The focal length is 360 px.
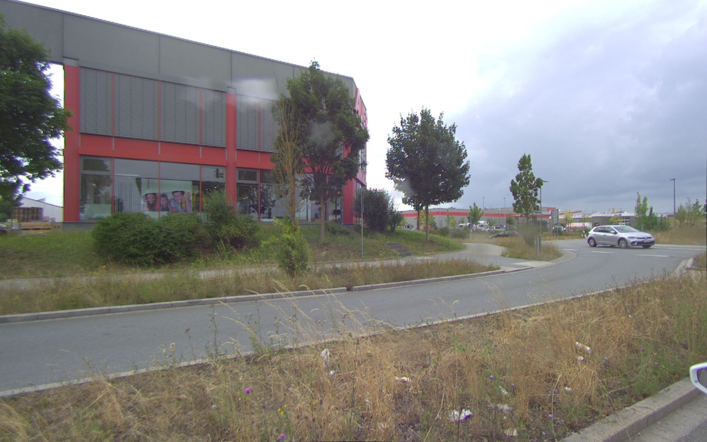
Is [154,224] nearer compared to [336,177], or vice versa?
[154,224]

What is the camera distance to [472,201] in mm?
75326

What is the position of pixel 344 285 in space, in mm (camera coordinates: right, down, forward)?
(-325, 1669, 10154)

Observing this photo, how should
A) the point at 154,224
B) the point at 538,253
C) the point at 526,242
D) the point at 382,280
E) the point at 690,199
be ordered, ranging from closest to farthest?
the point at 382,280 → the point at 154,224 → the point at 538,253 → the point at 526,242 → the point at 690,199

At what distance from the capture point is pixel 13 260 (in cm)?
1194

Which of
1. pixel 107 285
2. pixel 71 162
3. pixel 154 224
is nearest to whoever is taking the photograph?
pixel 107 285

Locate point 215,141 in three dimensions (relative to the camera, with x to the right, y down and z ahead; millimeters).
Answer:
(-8756, -4889, 22492)

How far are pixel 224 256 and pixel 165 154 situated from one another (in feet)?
31.8

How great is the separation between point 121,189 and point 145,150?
12.9 ft

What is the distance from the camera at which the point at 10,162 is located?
40.6 ft

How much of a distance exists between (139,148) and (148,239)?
998cm

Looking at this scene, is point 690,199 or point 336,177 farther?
point 690,199

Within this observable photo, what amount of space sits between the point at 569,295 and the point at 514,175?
774 inches

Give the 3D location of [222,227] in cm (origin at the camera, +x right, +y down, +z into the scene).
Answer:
(-572, 14, 1552)

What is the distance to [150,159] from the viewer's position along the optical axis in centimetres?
2086

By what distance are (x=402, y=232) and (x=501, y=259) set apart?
9.46m

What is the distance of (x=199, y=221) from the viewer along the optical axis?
16.0 metres

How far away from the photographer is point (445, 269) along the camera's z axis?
12.1 m

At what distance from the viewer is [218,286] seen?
28.1ft

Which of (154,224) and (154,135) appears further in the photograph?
(154,135)

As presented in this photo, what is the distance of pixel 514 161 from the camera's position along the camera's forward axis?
81.9ft

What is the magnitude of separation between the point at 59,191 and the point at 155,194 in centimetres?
451

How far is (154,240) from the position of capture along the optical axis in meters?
13.2
